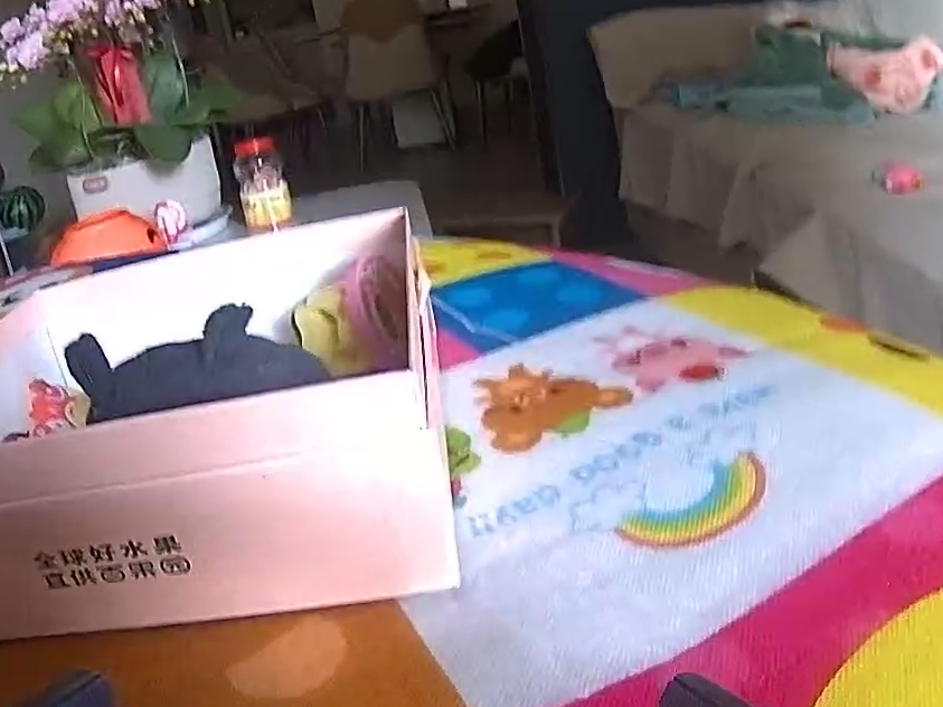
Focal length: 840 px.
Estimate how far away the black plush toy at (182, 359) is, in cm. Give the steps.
Actual size ~ 6.6 cm
Opposite edges: (74, 378), (284, 342)
Size in the image = sqrt((284 - 74)**2 + (378 - 342)**2) = 213 px
Distance = focal length * actual size / size in the image = 840 * 6.6 / 213 = 26.0 cm
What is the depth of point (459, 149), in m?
3.729
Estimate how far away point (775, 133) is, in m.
1.136
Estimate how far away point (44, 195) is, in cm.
304.0
